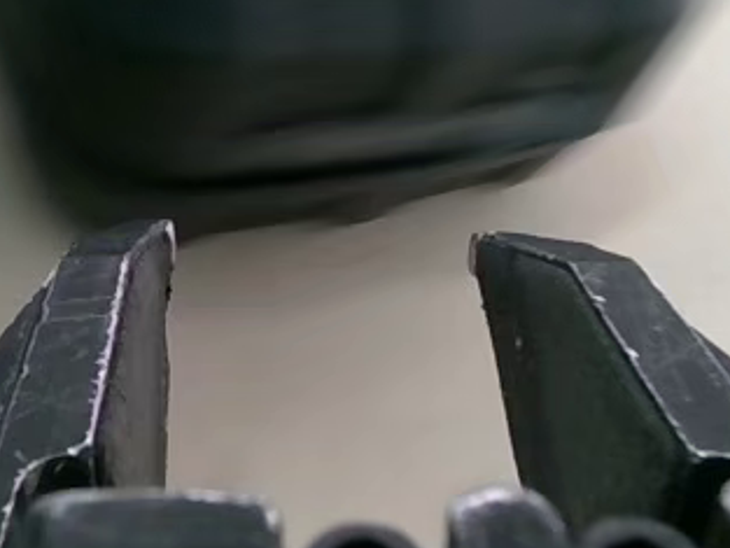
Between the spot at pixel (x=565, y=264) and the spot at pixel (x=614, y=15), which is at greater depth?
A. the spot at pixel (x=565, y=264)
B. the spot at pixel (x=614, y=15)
B
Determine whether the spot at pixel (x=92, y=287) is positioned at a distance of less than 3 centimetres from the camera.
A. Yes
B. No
B
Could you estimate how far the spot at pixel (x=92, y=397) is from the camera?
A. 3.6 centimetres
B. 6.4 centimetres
B
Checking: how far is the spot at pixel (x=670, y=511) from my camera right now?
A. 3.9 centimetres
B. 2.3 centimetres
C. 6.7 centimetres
C
